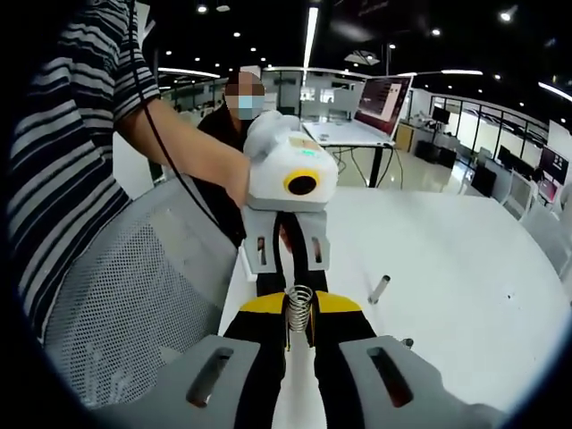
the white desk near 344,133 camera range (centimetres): 59
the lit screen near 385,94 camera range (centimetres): 53
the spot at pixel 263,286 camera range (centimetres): 14
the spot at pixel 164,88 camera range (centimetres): 347
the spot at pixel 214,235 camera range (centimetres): 29
